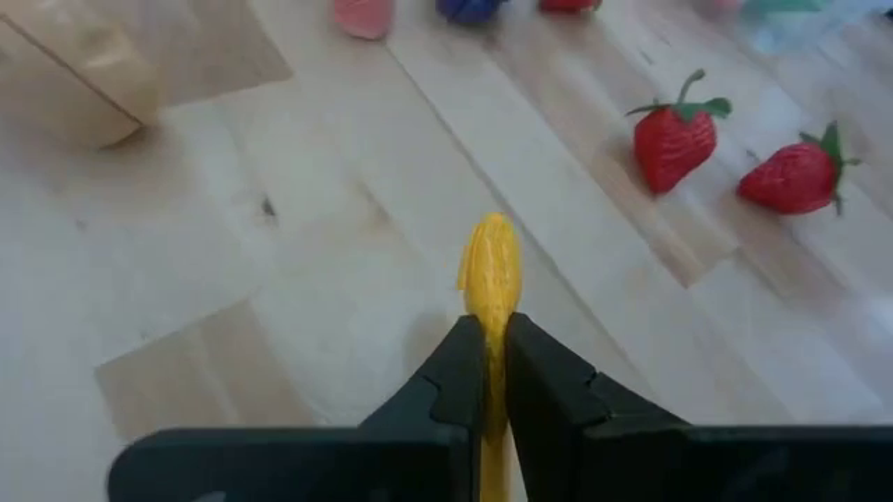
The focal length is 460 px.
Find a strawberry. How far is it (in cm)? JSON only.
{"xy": [674, 141], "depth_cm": 18.3}
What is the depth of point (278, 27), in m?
0.181
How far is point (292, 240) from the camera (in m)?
0.141
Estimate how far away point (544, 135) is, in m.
0.195
